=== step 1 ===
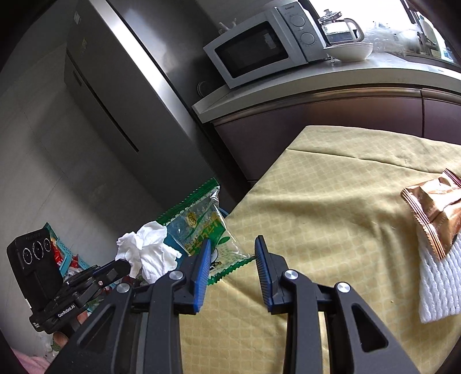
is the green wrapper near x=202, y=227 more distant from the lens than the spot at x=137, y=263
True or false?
false
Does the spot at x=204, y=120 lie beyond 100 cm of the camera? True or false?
false
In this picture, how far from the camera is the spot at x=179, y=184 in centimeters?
96.9
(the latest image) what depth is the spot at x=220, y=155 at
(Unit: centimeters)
72.9
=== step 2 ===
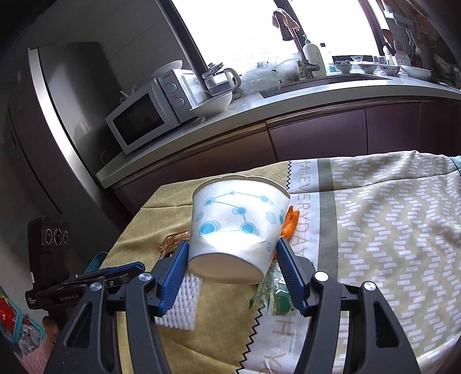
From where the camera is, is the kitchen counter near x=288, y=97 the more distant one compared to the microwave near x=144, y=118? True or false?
false
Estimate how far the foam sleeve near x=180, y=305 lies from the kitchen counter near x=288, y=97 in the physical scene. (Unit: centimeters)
53.5
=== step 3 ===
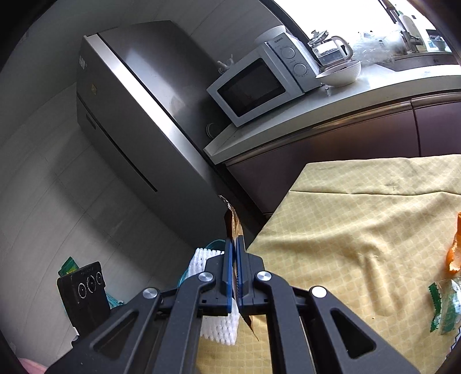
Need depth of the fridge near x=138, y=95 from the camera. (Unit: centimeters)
54.1
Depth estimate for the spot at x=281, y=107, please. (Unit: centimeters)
61.4
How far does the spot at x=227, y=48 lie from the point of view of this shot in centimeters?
74.3
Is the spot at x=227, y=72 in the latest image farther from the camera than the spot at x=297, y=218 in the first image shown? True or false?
true
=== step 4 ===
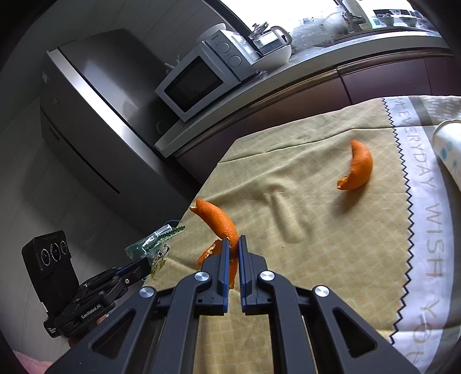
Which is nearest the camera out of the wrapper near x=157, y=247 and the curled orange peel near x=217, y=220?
curled orange peel
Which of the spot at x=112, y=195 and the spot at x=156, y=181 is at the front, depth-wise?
spot at x=156, y=181
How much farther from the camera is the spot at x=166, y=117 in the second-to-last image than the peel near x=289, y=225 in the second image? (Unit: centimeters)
42.1
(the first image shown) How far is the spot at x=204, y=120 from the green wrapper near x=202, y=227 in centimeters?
60.1
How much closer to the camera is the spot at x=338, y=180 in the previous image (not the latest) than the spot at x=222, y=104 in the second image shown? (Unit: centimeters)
30.8
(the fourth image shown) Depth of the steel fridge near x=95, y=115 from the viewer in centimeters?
52.4
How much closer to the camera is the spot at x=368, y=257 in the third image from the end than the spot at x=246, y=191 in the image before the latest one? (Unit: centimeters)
64.4
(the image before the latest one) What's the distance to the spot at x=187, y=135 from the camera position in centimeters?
68.3
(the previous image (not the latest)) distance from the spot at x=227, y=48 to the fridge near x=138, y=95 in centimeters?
61.2
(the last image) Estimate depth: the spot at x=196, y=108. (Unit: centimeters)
73.9
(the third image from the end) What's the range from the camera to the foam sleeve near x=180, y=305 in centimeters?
17.8
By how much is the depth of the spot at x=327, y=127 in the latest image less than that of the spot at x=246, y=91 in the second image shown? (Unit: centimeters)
53.9
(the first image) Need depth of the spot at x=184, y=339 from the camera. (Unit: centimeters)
15.2
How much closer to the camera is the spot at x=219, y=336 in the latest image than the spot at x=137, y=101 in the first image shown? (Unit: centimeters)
42.8
